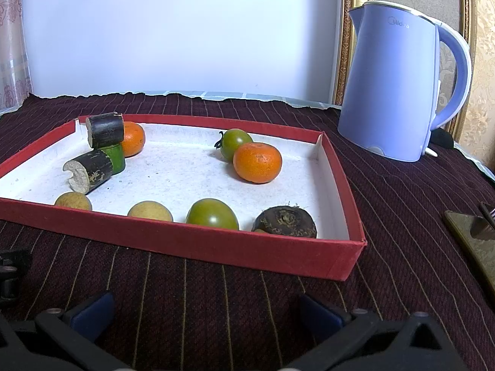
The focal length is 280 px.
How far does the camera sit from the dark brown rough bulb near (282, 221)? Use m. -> 0.18 m.
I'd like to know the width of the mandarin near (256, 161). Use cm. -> 4 cm.
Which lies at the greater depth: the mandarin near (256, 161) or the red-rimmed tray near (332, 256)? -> The mandarin.
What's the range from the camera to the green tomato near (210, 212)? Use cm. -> 17 cm.
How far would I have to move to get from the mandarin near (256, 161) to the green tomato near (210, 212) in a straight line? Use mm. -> 93 mm.
